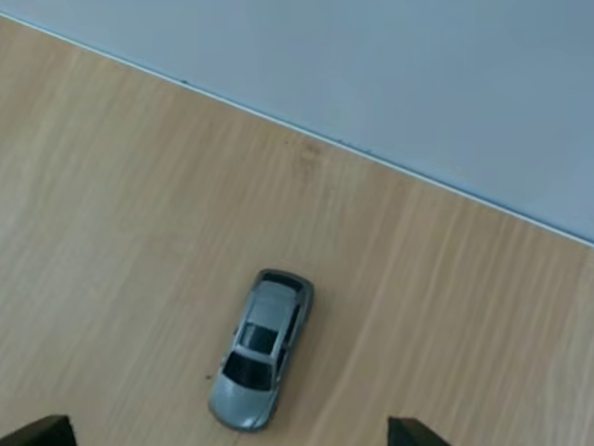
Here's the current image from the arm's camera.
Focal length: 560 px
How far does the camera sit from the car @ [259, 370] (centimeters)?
21.8
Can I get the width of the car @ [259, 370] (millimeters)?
23
